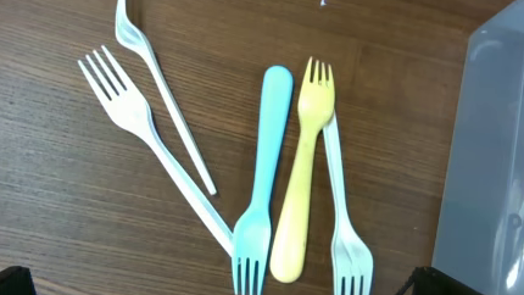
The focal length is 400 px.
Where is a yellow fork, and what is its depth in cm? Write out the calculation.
Location: (317, 90)
Edges: (284, 282), (323, 64)
Apparent span = sqrt((323 - 284)^2 + (282 - 64)^2) = 221 px
Physical span ≈ 15.9 cm
Depth = focal length * physical span / apparent span = 400 * 15.9 / 221 = 28.8 cm
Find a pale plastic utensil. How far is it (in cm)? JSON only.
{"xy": [252, 226], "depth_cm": 26.1}
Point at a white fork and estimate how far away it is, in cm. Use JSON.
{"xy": [352, 259], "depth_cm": 26.2}
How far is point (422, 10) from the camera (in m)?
0.317
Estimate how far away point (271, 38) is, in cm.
29.7
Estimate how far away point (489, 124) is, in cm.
26.4
